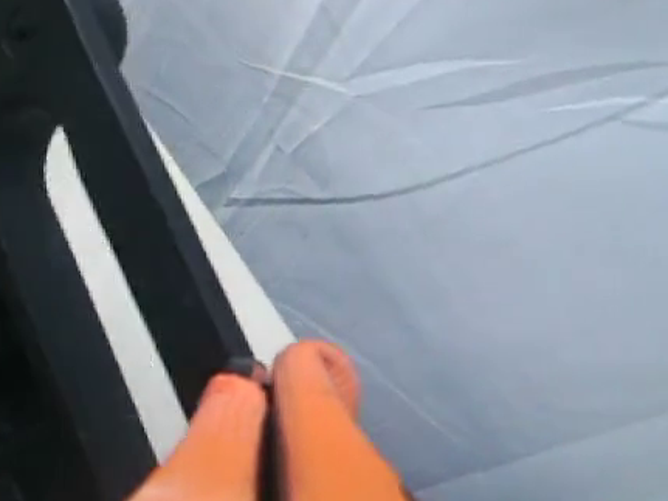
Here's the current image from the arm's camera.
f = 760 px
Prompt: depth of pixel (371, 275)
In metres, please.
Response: 0.432 m.

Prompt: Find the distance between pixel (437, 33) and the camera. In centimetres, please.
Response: 39.6 cm.

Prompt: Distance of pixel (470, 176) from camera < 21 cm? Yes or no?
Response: No.

